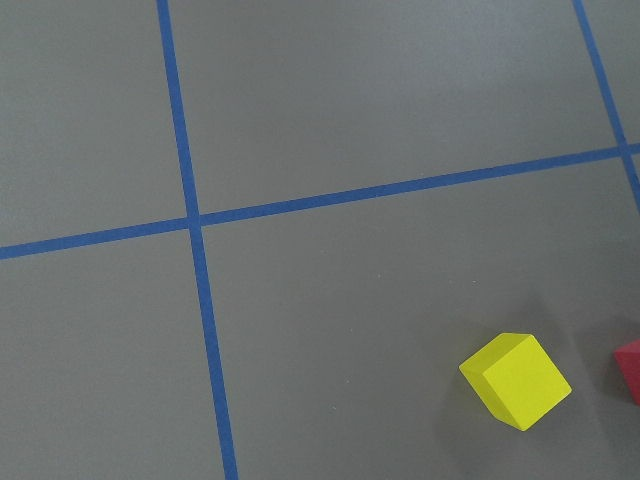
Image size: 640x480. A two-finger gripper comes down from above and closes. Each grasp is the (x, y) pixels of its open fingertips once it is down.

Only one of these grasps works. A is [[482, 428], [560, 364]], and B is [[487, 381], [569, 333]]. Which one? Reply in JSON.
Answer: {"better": "A", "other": "finger_hits_object"}

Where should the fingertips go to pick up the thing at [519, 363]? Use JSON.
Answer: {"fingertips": [[465, 407], [542, 337]]}

